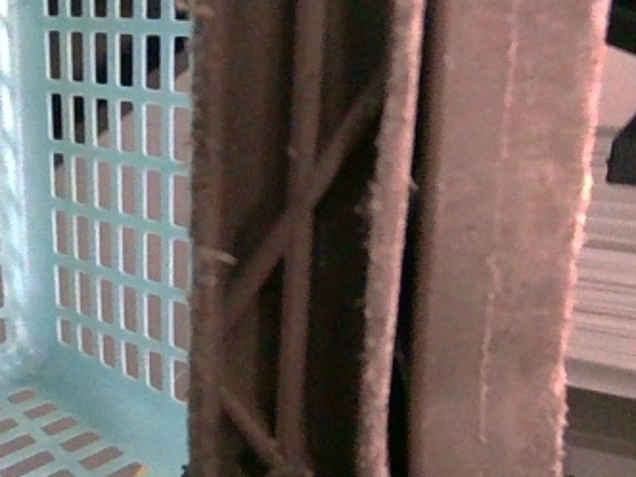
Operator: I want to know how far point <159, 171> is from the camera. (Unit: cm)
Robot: 32.7cm
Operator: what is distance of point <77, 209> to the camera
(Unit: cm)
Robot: 33.8cm
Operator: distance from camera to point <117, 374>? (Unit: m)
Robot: 0.349m
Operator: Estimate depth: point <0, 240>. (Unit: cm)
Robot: 35.2cm
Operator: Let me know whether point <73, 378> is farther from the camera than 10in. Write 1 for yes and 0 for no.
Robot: 1
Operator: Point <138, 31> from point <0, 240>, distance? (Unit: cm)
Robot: 12.2cm
